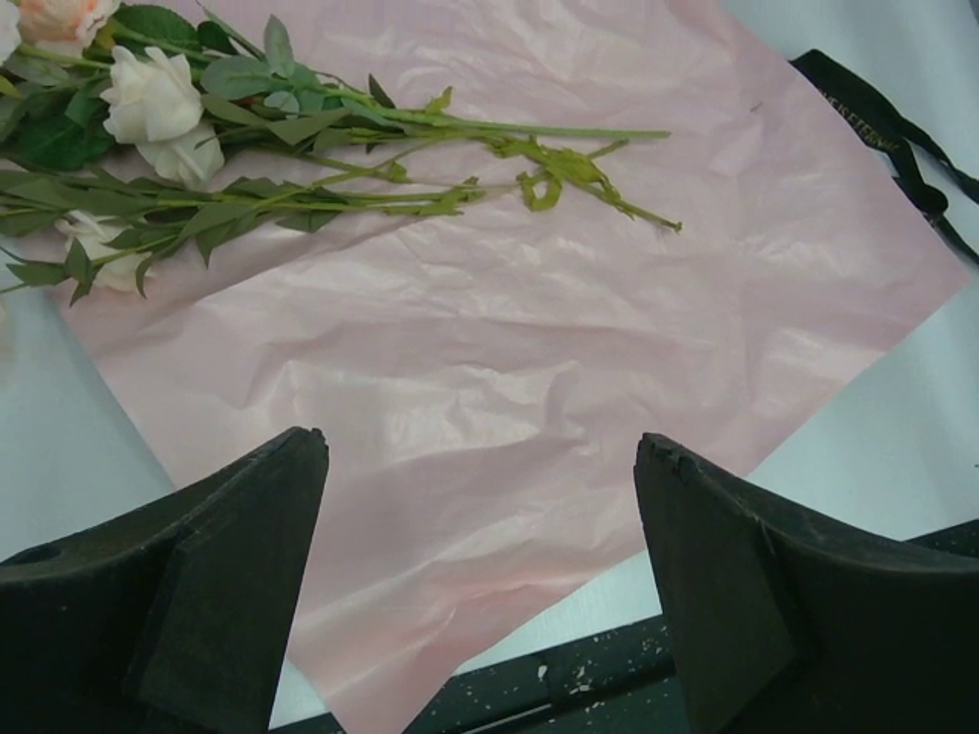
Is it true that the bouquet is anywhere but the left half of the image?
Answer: No.
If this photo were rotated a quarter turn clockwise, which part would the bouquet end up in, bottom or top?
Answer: Top.
